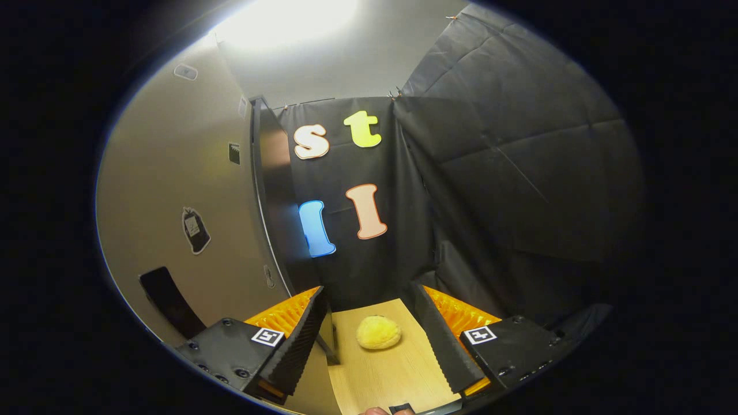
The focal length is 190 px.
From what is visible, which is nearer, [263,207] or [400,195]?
[263,207]

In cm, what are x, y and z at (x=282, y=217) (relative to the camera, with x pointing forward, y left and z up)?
(41.3, 21.5, -1.4)

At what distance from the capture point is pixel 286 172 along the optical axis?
53.1cm

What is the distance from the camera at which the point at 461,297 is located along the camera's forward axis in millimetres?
641

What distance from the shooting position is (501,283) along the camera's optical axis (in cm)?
46.3

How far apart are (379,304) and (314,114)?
115.1 cm

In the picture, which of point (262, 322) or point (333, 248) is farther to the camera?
point (333, 248)

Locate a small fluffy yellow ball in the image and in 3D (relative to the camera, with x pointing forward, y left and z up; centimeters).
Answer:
(377, 332), at (50.4, -2.5, -46.6)

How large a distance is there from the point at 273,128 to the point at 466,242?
29.91 inches

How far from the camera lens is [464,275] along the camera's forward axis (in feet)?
2.121

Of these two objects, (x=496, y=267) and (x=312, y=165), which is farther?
(x=312, y=165)

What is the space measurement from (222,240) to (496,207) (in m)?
0.606

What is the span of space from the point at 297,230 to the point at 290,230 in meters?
0.065

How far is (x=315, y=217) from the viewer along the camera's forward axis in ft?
2.591

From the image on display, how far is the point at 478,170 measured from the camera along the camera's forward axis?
46.4cm

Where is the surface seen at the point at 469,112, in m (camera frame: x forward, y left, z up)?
(0.414, -0.294, 0.336)

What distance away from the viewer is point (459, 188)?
57.6 centimetres

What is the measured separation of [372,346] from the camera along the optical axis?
0.481 metres

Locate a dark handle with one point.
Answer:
[167, 300]
